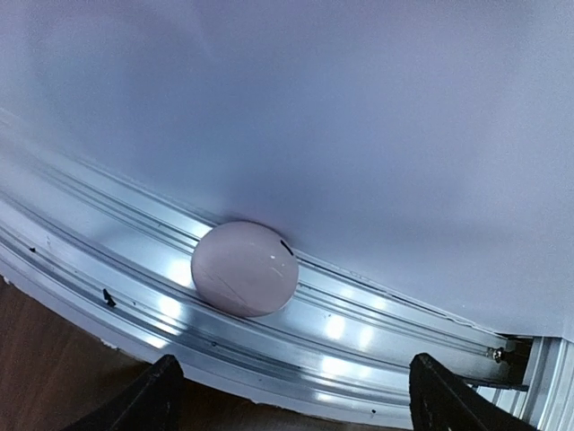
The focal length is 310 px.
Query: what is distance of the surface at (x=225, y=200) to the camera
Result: 11 cm
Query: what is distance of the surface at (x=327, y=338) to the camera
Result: 14 cm
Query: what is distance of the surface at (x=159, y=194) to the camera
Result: 13 cm
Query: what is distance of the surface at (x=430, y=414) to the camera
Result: 7 cm
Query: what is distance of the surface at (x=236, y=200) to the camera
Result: 11 cm
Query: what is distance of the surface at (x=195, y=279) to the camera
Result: 12 cm
